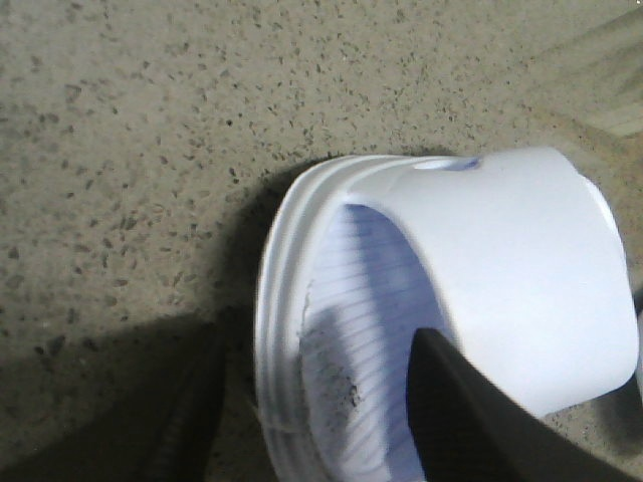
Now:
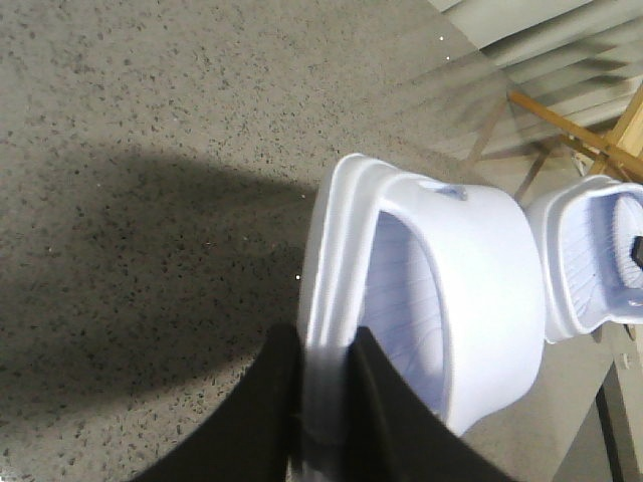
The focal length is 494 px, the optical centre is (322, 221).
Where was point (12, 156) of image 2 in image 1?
[149, 96]
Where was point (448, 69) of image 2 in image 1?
[640, 15]
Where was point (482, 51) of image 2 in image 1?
out of view
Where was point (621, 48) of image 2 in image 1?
out of view
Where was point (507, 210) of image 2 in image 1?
moved
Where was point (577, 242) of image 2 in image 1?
out of view
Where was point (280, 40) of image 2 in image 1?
out of view
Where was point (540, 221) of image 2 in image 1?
out of view
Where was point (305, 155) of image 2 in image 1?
[494, 112]
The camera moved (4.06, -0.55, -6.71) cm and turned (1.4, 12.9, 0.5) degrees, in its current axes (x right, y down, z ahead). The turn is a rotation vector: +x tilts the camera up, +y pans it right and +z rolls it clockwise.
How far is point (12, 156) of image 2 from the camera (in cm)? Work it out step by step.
Same point in image 1: (149, 96)
Lens distortion: small
Without the rotation = (149, 96) rotated by (-1.4, -12.9, -0.5) degrees = (11, 97)
Parallax in y = 97 - 156 = -59 px
Pixels from centre = 97 - 221 = -124 px
Depth = (focal length * move down - pixels from centre * move ahead) / parallax = (494 * (-0.55) - (-124) * (-6.71)) / (-59) = (-271.7 - 832.04) / (-59) = -1103.74 / (-59) = 18.7 cm
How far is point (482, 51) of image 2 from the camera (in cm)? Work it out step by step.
Same point in image 1: out of view, so can't triangulate
Depth: about 90.3 cm
